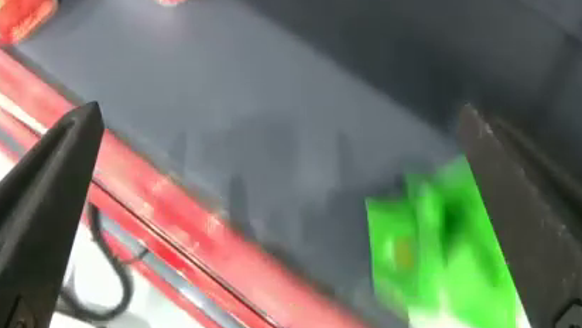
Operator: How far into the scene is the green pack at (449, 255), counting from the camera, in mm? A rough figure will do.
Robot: About 202 mm.
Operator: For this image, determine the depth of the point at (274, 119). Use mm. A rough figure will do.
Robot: About 326 mm.
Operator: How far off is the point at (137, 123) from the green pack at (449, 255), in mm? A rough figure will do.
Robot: About 206 mm.
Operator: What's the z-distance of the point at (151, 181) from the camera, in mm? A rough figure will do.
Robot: About 303 mm.
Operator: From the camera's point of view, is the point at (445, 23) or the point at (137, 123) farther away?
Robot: The point at (445, 23).
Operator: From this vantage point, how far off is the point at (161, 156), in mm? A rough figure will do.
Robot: About 302 mm.
